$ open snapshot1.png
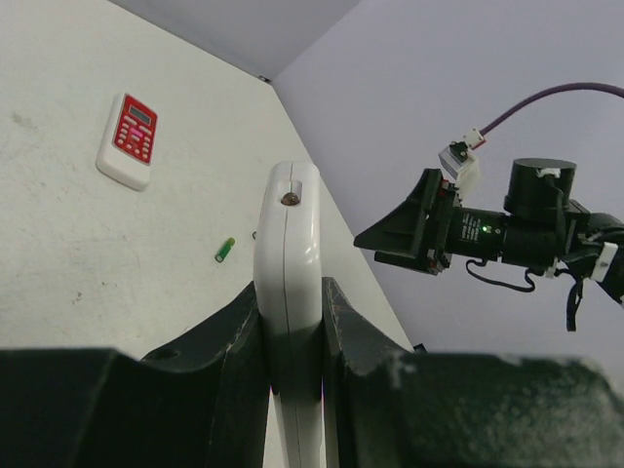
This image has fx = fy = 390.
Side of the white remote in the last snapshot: left.
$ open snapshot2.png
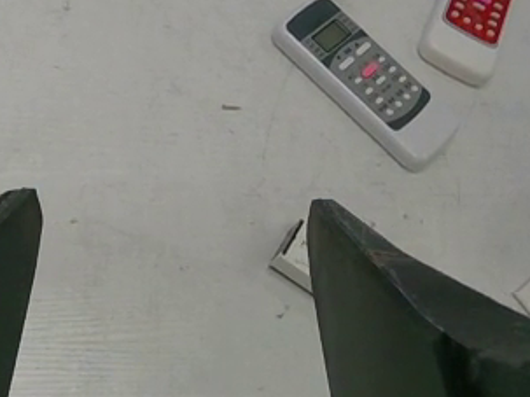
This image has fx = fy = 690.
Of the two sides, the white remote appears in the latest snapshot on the right.
